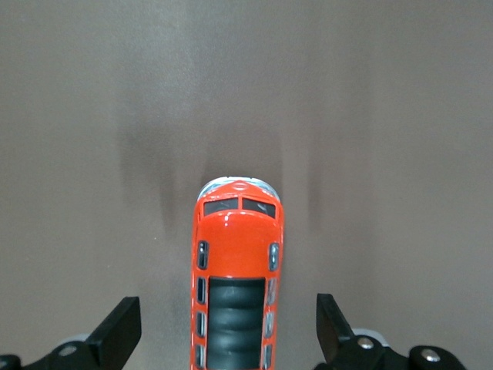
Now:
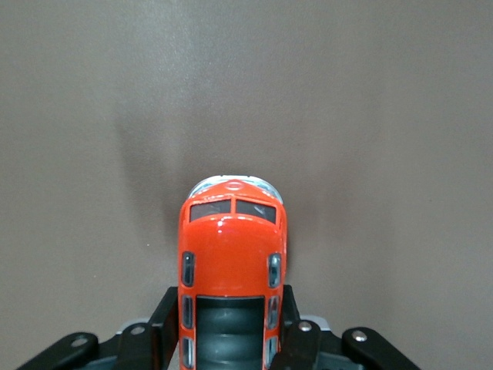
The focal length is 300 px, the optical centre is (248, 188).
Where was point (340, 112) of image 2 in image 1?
[322, 121]
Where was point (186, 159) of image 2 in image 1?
[188, 163]
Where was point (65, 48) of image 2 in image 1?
[82, 67]
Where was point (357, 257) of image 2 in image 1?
[338, 247]
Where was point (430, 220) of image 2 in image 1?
[401, 214]
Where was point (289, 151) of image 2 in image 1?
[278, 156]
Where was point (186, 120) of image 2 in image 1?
[188, 129]
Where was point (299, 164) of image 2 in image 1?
[286, 167]
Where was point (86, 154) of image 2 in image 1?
[100, 159]
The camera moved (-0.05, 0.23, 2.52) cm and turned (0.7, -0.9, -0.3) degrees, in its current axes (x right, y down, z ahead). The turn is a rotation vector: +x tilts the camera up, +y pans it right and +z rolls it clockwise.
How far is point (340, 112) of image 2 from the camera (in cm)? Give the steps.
In image 1: (322, 121)
Lens distortion: small
Corrected for the turn = (322, 121) rotated by (-0.7, 0.9, 0.3) degrees = (327, 125)
Disparity in x = 327 - 340 = -13 px
Pixels from centre = 327 - 248 = 79 px
Depth = (focal length * move right - pixels from centre * move ahead) / disparity = (300 * (-0.05) - 79 * 2.52) / (-13) = (-15 - 199.08) / (-13) = -214.08 / (-13) = 16.5 cm
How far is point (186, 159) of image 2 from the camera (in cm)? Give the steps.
In image 1: (188, 163)
Lens distortion: small
Corrected for the turn = (188, 163) rotated by (-0.7, 0.9, 0.3) degrees = (193, 166)
Disparity in x = 193 - 186 = 7 px, too small to triangulate
Depth by eye ~ 16.7 cm
